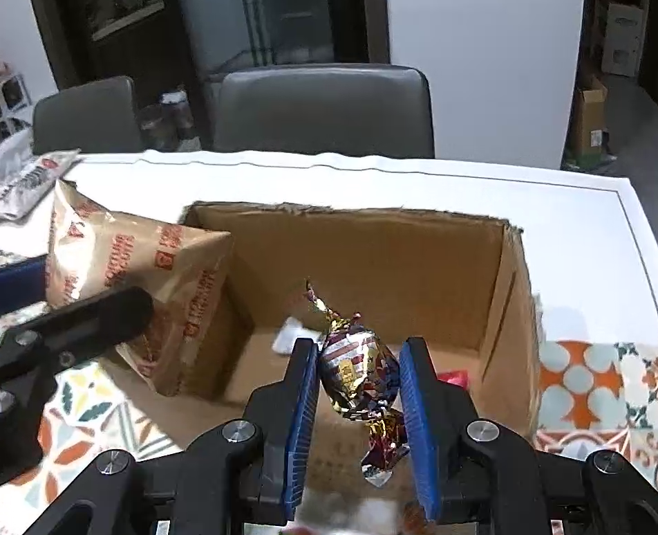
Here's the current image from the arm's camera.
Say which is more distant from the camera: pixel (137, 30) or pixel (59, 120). My answer is pixel (137, 30).
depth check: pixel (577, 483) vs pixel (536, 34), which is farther Pixel (536, 34) is further.
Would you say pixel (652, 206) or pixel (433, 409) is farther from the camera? Pixel (652, 206) is deeper.
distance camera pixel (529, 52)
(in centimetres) I'd say 106.9 centimetres.
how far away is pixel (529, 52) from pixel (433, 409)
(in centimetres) I get 132.7 centimetres.
